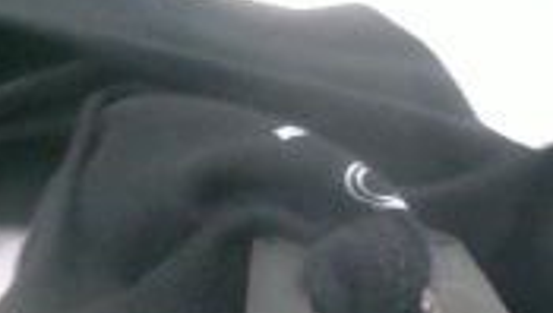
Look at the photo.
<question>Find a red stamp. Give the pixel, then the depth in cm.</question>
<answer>No red stamp visible.</answer>
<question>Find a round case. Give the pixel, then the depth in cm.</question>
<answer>Round case not found.</answer>
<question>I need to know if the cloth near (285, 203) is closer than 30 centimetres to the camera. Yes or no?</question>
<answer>Yes.</answer>
